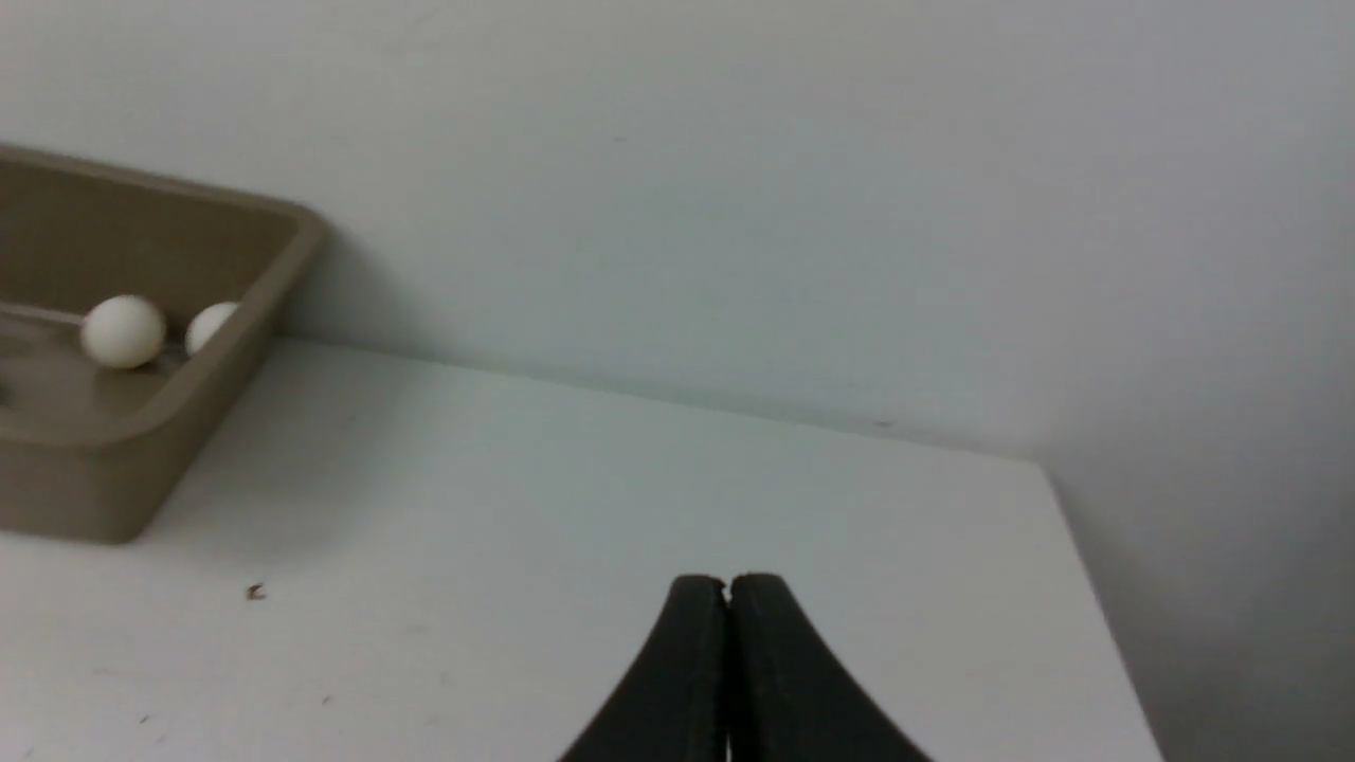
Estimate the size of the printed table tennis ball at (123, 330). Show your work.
Real size ≈ 4.4 cm
Endpoints: (123, 295), (123, 368)
Size in the image = 368 - 295 = 73 px
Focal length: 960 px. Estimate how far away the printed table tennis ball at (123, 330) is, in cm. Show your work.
Distance = focal length · real size / size in the image = 960 · 4.4 / 73 = 57.9 cm
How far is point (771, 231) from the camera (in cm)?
59.7
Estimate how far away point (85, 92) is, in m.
0.564
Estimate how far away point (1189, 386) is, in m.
0.658
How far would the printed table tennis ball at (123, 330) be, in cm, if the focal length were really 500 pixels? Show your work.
Distance = focal length · real size / size in the image = 500 · 4.4 / 73 = 30.1 cm
